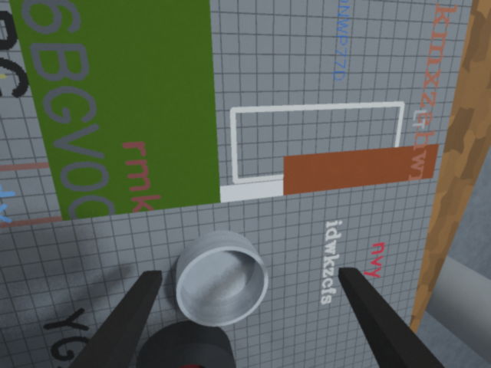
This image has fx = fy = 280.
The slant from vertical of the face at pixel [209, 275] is 90°.
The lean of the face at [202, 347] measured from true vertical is 89°.
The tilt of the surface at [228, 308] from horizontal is 89°.
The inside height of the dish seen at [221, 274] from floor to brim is 1.9 cm.
